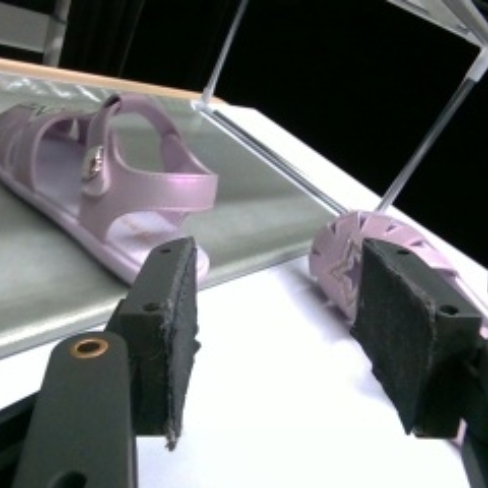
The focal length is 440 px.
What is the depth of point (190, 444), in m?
0.178
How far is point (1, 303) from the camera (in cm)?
18.8
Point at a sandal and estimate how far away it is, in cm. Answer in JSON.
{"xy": [120, 206], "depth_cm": 20.5}
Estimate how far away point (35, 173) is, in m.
0.242
